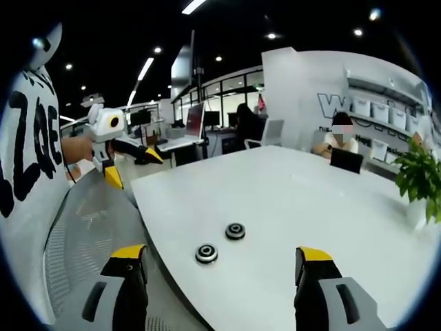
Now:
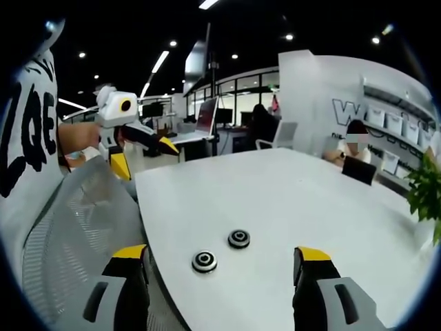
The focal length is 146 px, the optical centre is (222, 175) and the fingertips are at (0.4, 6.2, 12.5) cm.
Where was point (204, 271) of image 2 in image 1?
[206, 262]
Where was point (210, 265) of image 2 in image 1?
[212, 256]
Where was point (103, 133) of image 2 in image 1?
[95, 147]
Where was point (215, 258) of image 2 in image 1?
[216, 250]
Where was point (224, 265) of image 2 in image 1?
[224, 256]
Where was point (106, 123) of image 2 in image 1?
[98, 139]
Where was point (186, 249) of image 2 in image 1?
[188, 243]
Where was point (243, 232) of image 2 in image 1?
[239, 225]
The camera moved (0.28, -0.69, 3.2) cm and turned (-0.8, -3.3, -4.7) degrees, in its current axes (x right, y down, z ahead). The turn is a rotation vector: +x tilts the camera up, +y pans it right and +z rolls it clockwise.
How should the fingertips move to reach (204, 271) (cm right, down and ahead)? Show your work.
Match in image 1: (206, 262)
Lens distortion: too large to triangulate
Depth by eye ≈ 19.8 cm
Right of the camera ≈ -2.9 cm
Down from the camera ≈ 15.4 cm
From the fingertips = (right, down, depth) - fingertips = (-2.9, 15.4, 19.8) - (0.4, 6.2, 12.5) = (-3.3, 9.2, 7.3) cm
If I closed now, would that point be between the fingertips? no
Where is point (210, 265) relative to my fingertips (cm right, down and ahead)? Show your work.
Match in image 1: (212, 256)
Lens distortion: too large to triangulate
Depth by eye ≈ 20.2 cm
Right of the camera ≈ -1.9 cm
Down from the camera ≈ 14.5 cm
From the fingertips = (right, down, depth) - fingertips = (-1.9, 14.5, 20.2) - (0.4, 6.2, 12.5) = (-2.3, 8.3, 7.7) cm
If I closed now, would that point be between the fingertips? no
